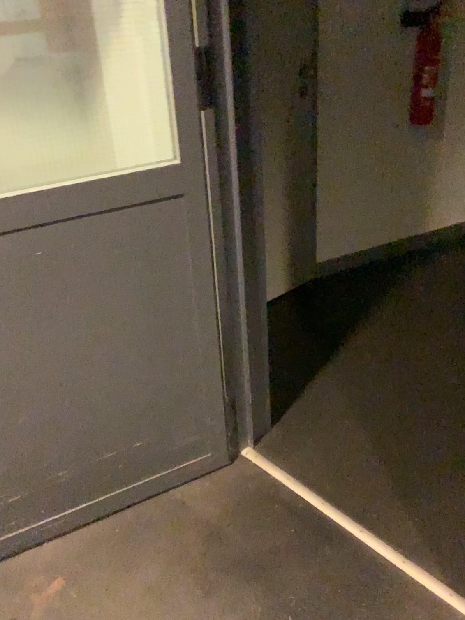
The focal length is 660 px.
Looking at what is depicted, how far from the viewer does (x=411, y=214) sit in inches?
138

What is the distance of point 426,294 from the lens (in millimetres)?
3103

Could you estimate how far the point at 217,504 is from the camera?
6.64 feet

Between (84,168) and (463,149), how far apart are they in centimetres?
256

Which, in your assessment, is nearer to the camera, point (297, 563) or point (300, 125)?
point (297, 563)

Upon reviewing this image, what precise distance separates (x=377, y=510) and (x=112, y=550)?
0.79 m

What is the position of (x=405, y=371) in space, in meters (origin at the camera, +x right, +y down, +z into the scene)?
(0.68, 0.24, 2.57)

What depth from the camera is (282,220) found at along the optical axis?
3.09 meters

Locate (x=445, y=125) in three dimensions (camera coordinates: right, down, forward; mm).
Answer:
(1091, -945, 3356)

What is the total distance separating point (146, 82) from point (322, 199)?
172cm

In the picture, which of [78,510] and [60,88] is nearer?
[60,88]

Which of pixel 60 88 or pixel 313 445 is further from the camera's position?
pixel 313 445

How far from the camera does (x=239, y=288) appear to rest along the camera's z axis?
198cm

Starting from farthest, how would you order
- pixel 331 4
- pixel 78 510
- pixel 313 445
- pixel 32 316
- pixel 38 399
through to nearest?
1. pixel 331 4
2. pixel 313 445
3. pixel 78 510
4. pixel 38 399
5. pixel 32 316

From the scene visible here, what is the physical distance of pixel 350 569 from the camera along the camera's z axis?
1783 mm

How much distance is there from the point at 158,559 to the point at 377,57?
2.34 m

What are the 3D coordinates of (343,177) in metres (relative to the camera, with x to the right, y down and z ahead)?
(0.54, -0.64, 3.18)

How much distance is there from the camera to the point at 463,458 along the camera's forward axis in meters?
2.11

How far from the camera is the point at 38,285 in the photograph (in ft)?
5.26

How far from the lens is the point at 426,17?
3.02 m

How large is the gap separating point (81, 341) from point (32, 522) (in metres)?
0.59

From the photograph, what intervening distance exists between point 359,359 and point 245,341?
77 cm

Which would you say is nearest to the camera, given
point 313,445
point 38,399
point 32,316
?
point 32,316
